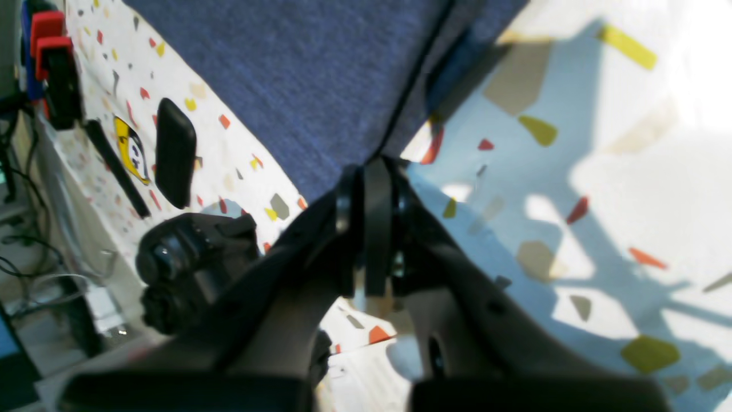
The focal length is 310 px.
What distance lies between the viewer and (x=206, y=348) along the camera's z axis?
53mm

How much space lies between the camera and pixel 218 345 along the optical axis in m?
0.054

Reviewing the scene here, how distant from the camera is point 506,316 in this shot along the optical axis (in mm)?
61

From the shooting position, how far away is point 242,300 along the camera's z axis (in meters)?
0.064

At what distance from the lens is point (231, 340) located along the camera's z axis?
0.179 ft
